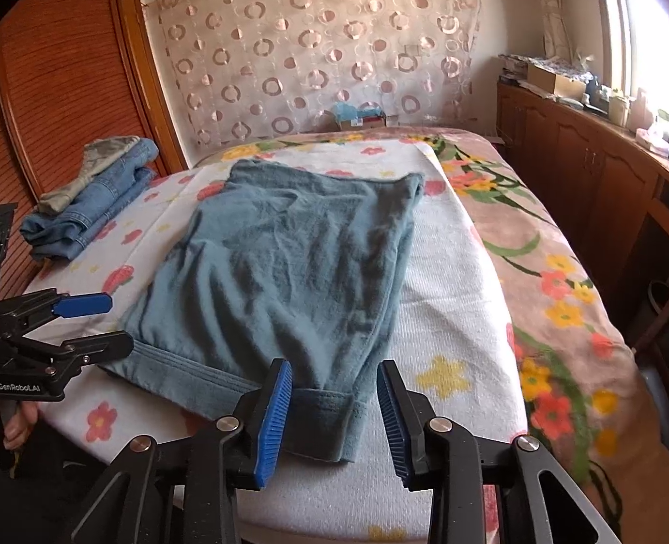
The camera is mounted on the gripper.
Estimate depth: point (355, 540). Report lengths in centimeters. 9.2
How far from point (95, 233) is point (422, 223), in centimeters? 47.9
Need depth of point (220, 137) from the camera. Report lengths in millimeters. 2079
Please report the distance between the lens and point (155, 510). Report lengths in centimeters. 4.5
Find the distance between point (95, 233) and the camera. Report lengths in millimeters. 380
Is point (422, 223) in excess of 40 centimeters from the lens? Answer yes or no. No
